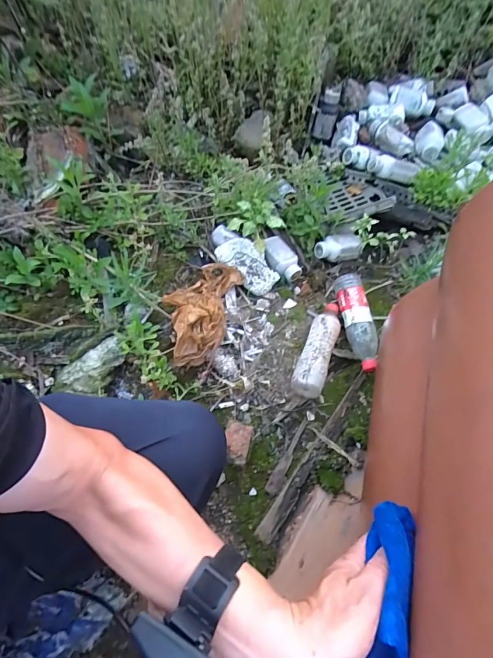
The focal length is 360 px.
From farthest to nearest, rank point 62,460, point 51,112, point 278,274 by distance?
point 51,112 > point 278,274 > point 62,460

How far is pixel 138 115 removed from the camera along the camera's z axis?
1036 millimetres

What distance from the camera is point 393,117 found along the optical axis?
39.98 inches

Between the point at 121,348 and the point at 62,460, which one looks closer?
the point at 62,460

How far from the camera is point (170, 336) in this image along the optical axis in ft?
2.625

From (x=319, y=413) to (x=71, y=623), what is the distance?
56.1cm

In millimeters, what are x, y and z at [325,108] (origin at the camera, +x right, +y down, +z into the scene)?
(218, -613, 1014)

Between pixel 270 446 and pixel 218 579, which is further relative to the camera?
pixel 270 446

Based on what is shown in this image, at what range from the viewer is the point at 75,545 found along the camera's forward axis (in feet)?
1.209

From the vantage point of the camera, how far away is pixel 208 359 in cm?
78.2

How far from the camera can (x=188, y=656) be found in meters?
0.259

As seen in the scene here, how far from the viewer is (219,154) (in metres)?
1.035

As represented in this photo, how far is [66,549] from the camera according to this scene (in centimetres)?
37.0

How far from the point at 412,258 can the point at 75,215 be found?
0.852 meters

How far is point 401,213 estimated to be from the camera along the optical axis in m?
0.954

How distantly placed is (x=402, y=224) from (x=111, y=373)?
2.648 feet

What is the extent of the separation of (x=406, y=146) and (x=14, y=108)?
1071 mm

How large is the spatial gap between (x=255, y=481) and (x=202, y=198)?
677mm

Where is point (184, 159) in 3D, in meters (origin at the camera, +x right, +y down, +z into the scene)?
(-0.172, -0.469, 1.008)

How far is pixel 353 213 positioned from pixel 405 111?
0.376 m

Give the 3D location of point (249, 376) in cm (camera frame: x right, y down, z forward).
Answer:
(0.7, 9.9, 76.5)

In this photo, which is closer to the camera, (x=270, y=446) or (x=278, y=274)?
(x=270, y=446)

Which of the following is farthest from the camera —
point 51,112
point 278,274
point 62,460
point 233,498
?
point 51,112
